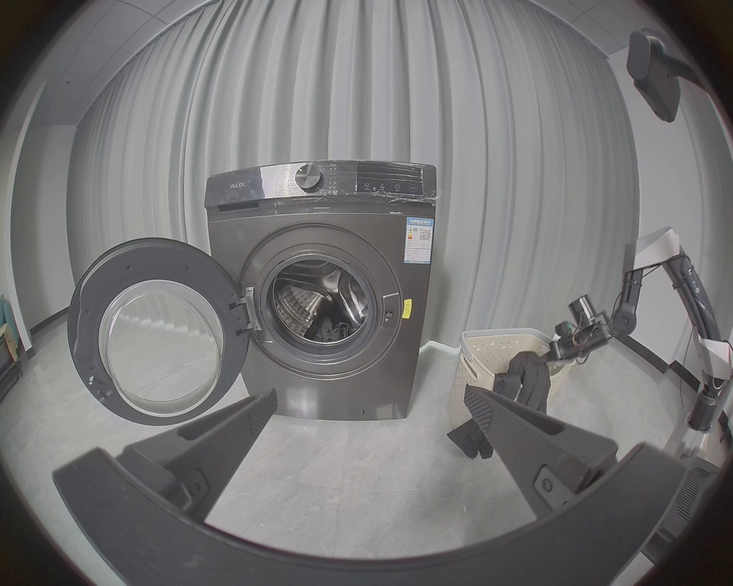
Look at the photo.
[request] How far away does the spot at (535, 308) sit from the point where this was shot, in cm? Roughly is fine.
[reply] approximately 104 cm
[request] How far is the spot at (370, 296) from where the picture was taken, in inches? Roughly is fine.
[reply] approximately 20 in
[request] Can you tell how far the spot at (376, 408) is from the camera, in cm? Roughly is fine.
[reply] approximately 65 cm
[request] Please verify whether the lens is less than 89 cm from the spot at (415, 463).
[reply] yes
